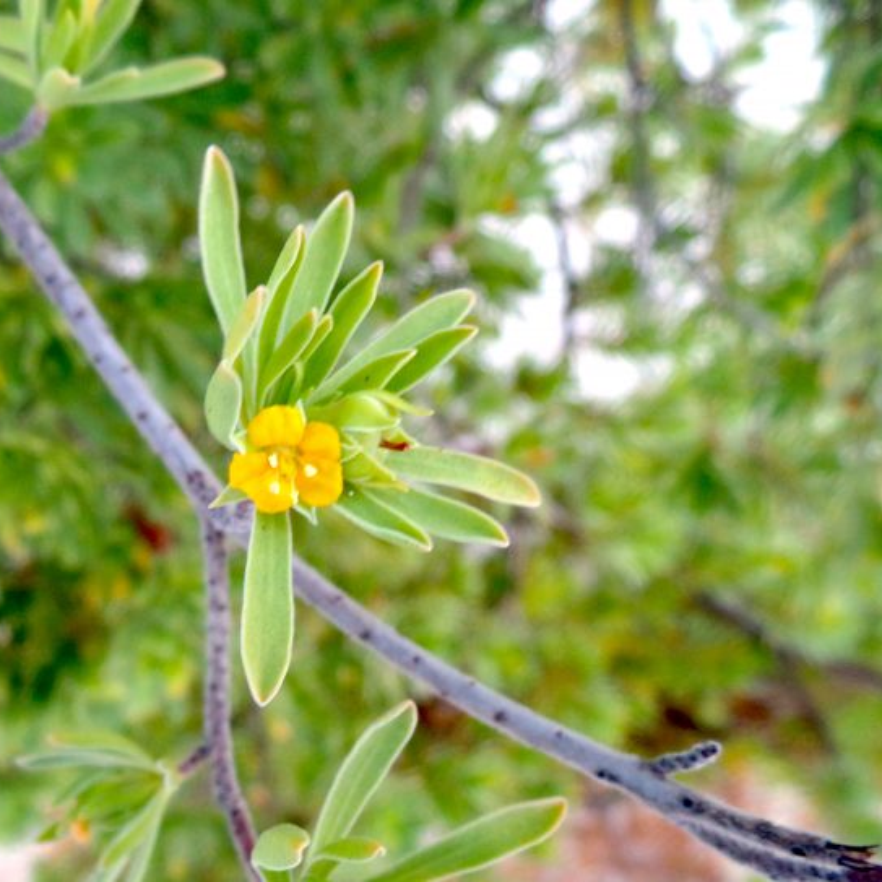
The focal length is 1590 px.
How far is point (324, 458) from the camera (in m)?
0.157
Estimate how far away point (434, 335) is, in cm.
16.2
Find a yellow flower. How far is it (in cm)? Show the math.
Location: (288, 462)
Opposite edges: (229, 462), (341, 463)
Span in the image = sqrt((341 - 229)^2 + (463 - 462)^2) = 112 px
Real span: about 1.1 cm
Depth = focal length * real span / span in the image = 1590 * 1.1 / 112 = 15.6 cm
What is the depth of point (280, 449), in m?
0.157
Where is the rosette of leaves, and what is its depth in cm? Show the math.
Location: (327, 411)
Opposite edges: (215, 148), (278, 689)
Span in the image = sqrt((278 - 215)^2 + (689 - 148)^2) = 545 px
Real span: about 5.5 cm
Depth = focal length * real span / span in the image = 1590 * 5.5 / 545 = 16.0 cm
